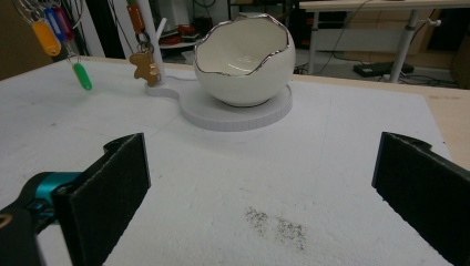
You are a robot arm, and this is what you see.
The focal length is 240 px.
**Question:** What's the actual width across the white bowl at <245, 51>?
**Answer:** 0.127 metres

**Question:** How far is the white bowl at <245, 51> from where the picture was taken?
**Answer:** 0.358 metres

